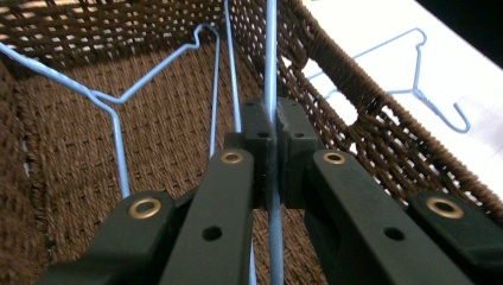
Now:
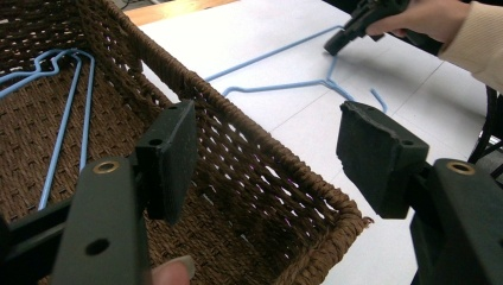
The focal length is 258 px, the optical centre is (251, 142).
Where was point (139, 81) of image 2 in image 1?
[299, 79]
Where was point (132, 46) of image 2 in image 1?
[313, 50]
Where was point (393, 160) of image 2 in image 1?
on the gripper
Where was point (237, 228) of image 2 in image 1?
hidden
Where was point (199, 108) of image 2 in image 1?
[384, 128]
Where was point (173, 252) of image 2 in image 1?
hidden
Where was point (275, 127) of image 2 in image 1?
hidden
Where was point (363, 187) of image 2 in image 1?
on the gripper
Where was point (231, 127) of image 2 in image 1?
[422, 157]
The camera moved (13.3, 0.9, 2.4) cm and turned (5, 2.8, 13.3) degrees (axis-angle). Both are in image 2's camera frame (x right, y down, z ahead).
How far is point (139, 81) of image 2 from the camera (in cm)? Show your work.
In image 1: (299, 79)
Lens distortion: small
With the camera's turn undone = (299, 79) rotated by (-5, -2.8, -13.3) degrees = (273, 95)
Disparity in x = 273 − 139 = 134 px
Pixels from centre = 273 − 251 = 22 px
Depth = (focal length × move right − pixels from centre × move ahead) / disparity = (258 × 13.3 − 22 × 2.4) / 134 = (3431.4 − 52.8) / 134 = 3378.6 / 134 = 25.2 cm
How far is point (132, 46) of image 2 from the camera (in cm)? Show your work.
In image 1: (313, 50)
Lens distortion: small
With the camera's turn undone = (313, 50) rotated by (-5, -2.8, -13.3) degrees = (279, 65)
Disparity in x = 279 − 132 = 147 px
Pixels from centre = 279 − 251 = 28 px
Depth = (focal length × move right − pixels from centre × move ahead) / disparity = (258 × 13.3 − 28 × 2.4) / 147 = (3431.4 − 67.2) / 147 = 3364.2 / 147 = 22.9 cm
